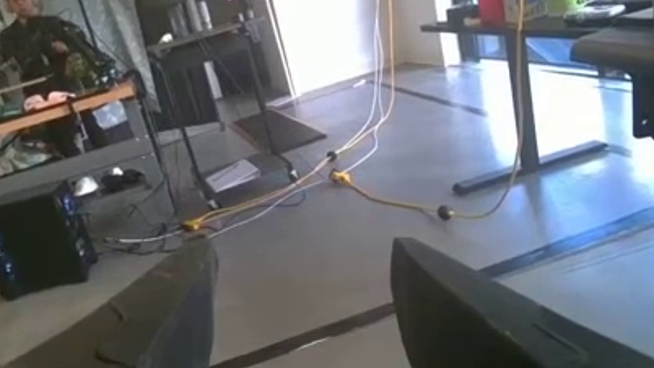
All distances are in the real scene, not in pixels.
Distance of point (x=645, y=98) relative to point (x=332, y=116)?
approx. 12.7 feet
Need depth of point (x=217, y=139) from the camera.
approx. 13.6 feet
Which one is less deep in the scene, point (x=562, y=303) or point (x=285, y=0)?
point (x=562, y=303)
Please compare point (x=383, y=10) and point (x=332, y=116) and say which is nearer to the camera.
point (x=332, y=116)
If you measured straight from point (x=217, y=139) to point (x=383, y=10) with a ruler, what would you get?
approx. 7.1 feet
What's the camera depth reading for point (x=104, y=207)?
approx. 9.2 feet
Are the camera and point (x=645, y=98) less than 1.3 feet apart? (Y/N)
N
